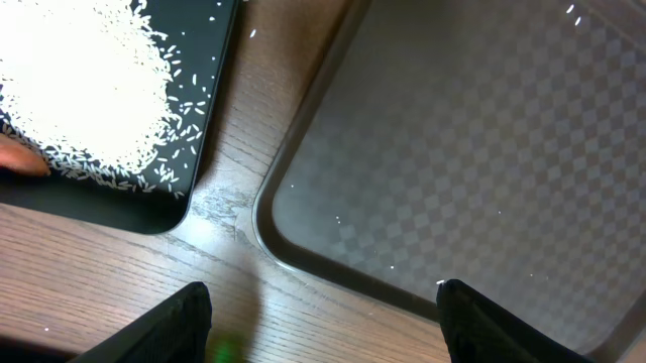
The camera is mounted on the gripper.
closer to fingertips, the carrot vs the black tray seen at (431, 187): The black tray
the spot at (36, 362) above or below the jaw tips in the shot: Below
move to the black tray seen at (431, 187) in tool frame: 8.9 cm right, then 5.3 cm down, then 17.5 cm forward
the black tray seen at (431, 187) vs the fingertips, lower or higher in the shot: Higher
